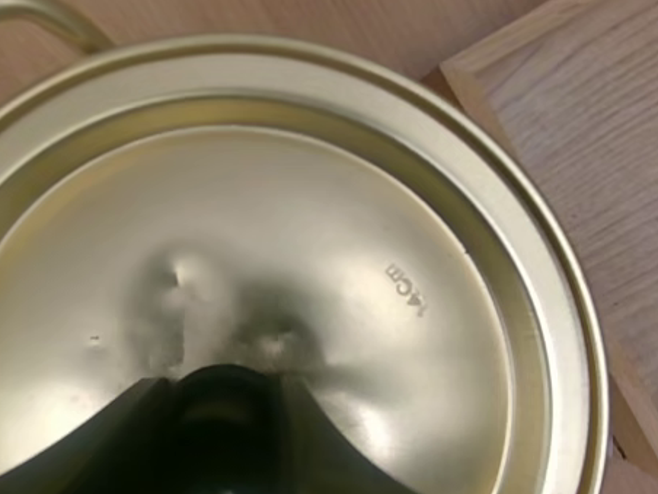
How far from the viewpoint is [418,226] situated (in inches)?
5.39

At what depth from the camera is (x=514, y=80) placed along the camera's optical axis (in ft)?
0.665

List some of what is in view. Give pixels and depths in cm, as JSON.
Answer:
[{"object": "lid knob", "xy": [222, 468], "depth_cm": 11.1}]

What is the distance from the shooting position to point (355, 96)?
13.0 cm

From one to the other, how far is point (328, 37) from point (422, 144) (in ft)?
0.299

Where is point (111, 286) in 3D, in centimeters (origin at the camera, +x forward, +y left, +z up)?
(13.2, 5.2, -0.9)

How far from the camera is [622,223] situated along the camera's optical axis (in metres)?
0.209

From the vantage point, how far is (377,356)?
137 millimetres

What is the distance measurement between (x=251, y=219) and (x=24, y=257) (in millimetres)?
55

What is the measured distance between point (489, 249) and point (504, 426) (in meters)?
0.044

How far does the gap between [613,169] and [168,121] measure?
6.24 inches

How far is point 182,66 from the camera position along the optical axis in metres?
0.125

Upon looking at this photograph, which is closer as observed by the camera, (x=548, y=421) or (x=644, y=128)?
(x=548, y=421)

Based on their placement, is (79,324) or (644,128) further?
(644,128)

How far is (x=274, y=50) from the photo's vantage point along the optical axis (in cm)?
12.6

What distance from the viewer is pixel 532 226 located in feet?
0.442

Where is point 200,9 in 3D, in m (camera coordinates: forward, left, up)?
(0.199, 0.046, 0.084)
